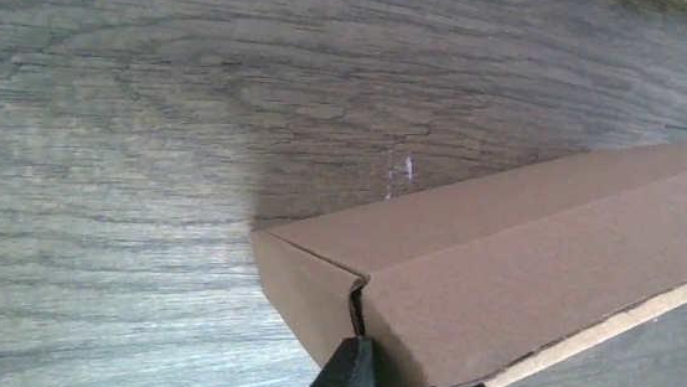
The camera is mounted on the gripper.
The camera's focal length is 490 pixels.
Horizontally in the frame, is the hand to the right or left of the paper box at (484,279)?
left
Which vertical direction in the image leads the gripper away from the paper box at (484,279)?
down
